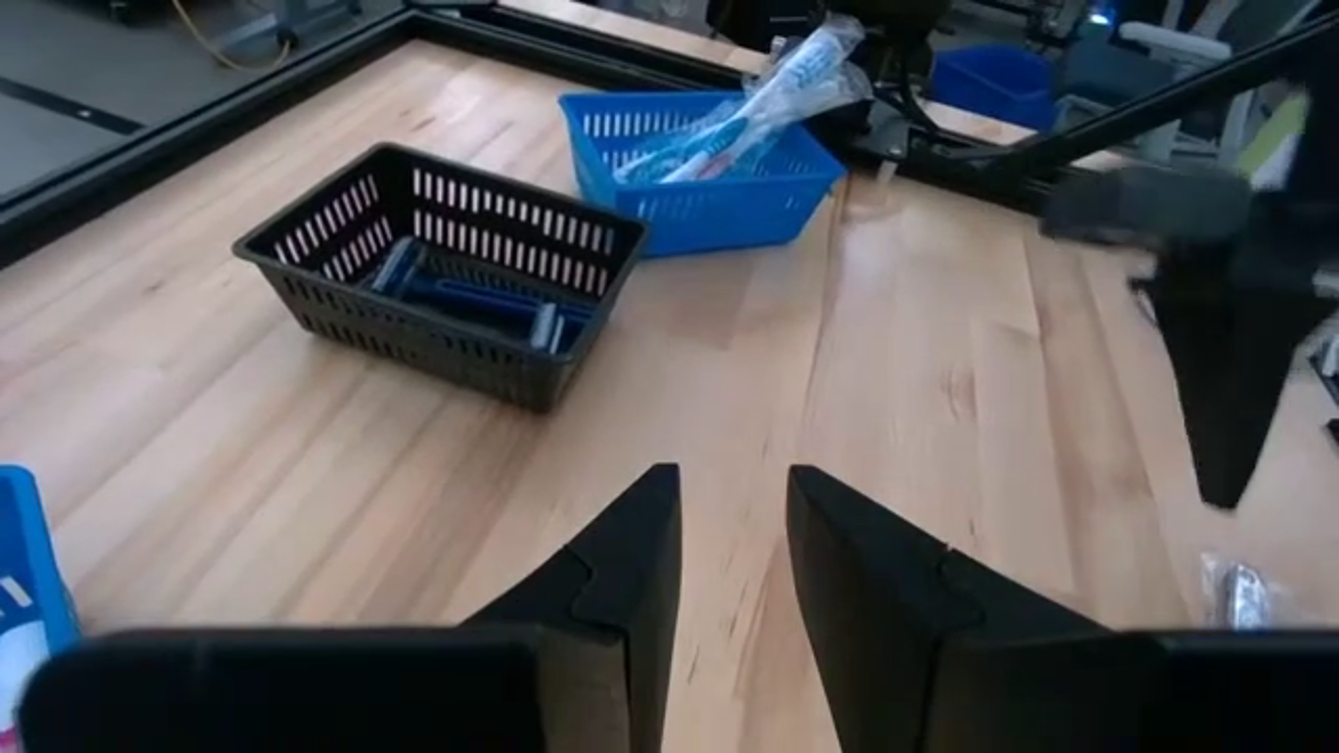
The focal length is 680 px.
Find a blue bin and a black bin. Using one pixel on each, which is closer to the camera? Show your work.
Blue bin: pixel (741, 210), depth ≈ 40.4 cm
Black bin: pixel (524, 241), depth ≈ 36.3 cm
Compare the depths: 36.3 < 40.4
Answer: black bin
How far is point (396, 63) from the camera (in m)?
0.539
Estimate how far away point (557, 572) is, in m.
0.070
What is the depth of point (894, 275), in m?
0.446
